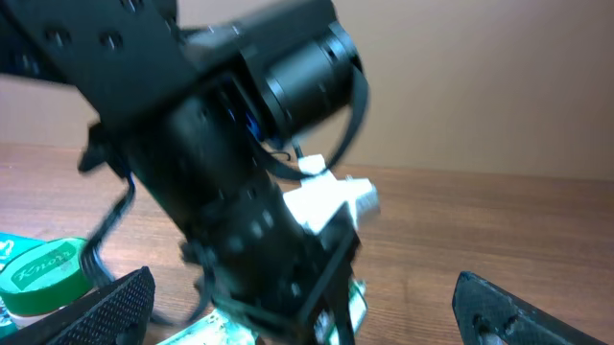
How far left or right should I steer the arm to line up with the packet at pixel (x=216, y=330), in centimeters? left: 7.5 centimeters
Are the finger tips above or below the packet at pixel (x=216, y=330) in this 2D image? above
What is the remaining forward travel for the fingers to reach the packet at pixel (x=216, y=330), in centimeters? 11.0 centimeters
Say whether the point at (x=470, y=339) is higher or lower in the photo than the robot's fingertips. lower
